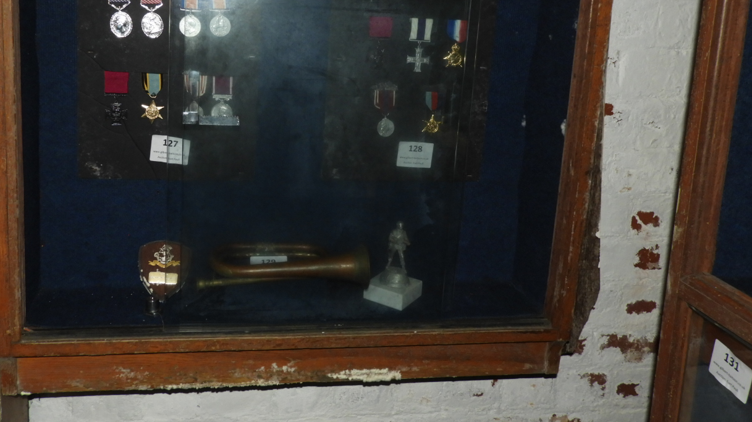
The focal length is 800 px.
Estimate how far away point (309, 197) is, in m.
1.20
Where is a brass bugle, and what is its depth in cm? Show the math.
Pixel: (290, 268)
Edges: (211, 264), (369, 264)
Span in the image = 369 − 211 = 158 px
True span ≈ 24.3 cm
Distance = focal length × true span ÷ span in the image = 800 × 24.3 ÷ 158 = 123.0 cm
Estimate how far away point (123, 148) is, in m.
1.33
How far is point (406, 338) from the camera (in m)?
1.25
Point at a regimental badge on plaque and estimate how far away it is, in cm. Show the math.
Pixel: (162, 271)
Edges: (154, 314), (168, 240)
Span in the image = √((168 − 154)² + (314 − 240)²) = 75 px
True span ≈ 11.7 cm
Distance = focal length × true span ÷ span in the image = 800 × 11.7 ÷ 75 = 124.8 cm
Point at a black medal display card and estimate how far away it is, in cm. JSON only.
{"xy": [160, 54], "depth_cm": 130.1}
